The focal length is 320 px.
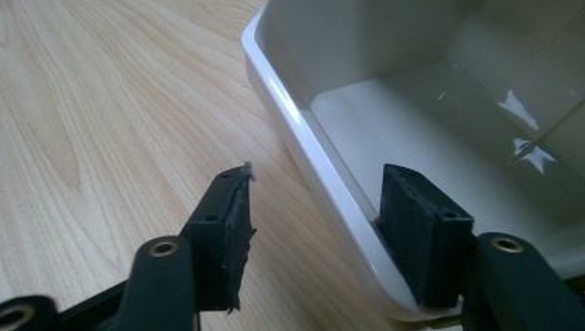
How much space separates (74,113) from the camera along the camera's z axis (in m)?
0.19

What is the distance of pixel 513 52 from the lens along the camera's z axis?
0.20m

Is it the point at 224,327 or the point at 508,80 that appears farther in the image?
the point at 508,80

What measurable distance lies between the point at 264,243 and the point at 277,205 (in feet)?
0.07

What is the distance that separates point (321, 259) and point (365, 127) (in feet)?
0.29

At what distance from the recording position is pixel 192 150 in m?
0.18

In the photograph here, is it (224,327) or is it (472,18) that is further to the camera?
(472,18)

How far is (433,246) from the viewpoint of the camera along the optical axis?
0.231 feet

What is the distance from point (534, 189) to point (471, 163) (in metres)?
0.04

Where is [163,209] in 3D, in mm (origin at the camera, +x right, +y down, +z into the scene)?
(-65, 22, 157)

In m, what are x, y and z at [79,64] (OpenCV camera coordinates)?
(-0.144, -0.068, 0.210)

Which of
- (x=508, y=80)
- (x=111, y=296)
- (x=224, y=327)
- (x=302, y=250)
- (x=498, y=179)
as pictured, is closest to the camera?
(x=111, y=296)

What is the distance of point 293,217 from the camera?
0.524 ft

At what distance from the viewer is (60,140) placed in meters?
0.18

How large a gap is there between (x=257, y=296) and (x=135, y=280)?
0.09 metres

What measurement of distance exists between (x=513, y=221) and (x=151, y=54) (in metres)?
0.25

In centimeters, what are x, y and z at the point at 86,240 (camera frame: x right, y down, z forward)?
(-9.7, 3.5, 14.6)

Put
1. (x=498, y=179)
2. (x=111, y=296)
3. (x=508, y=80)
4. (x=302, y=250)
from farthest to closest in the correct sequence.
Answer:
1. (x=508, y=80)
2. (x=498, y=179)
3. (x=302, y=250)
4. (x=111, y=296)

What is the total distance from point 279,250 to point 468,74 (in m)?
0.18

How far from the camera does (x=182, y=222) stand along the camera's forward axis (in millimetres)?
154

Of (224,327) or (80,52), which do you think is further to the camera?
(80,52)

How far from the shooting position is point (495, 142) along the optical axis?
194 millimetres

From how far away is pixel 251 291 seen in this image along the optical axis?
13.9cm
